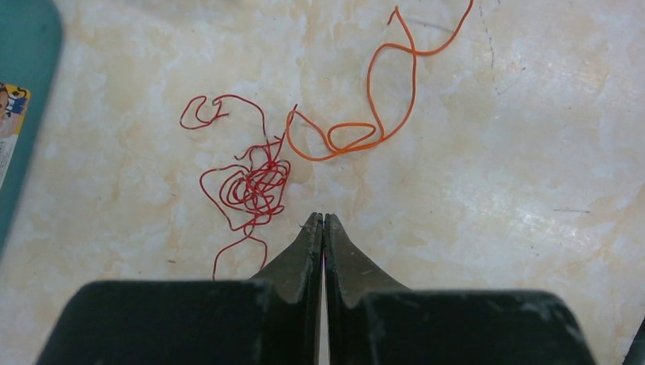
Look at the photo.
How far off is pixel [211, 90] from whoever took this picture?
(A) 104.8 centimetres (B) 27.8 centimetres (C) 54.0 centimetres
B
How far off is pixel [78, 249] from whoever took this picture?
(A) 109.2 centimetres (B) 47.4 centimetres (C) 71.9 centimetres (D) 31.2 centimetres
D
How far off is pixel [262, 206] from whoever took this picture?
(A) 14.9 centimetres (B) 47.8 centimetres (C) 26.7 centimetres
C
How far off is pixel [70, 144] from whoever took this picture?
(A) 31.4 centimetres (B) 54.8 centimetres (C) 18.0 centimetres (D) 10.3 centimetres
A
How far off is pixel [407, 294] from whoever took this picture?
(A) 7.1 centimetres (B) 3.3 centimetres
B
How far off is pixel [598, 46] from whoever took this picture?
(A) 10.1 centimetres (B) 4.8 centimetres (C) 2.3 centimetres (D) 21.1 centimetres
D
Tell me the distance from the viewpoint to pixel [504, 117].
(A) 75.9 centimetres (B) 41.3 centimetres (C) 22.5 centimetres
C
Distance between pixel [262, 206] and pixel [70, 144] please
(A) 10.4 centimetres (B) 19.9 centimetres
B
